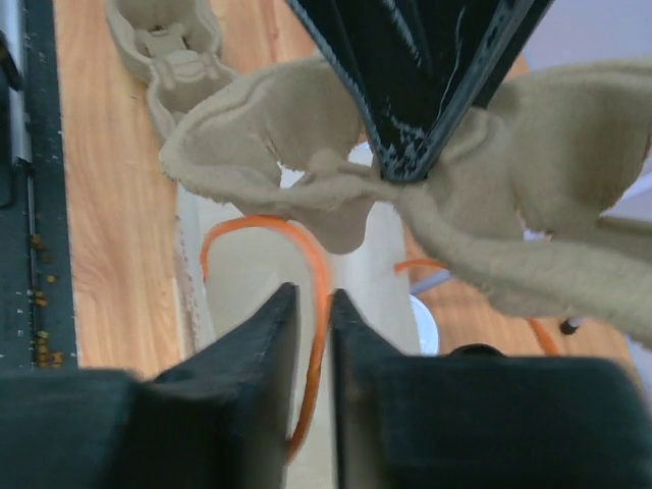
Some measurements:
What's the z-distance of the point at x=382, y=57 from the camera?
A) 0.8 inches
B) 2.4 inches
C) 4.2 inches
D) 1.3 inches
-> C) 4.2 inches
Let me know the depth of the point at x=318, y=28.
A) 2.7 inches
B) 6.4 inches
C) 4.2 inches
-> C) 4.2 inches
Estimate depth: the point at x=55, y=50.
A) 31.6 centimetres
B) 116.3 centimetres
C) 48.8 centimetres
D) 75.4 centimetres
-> C) 48.8 centimetres
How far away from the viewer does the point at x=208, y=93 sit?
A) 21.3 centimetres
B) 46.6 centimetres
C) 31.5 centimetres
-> B) 46.6 centimetres
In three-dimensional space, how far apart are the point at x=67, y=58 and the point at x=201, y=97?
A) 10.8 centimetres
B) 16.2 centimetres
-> B) 16.2 centimetres
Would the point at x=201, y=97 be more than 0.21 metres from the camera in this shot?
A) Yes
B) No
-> A) Yes
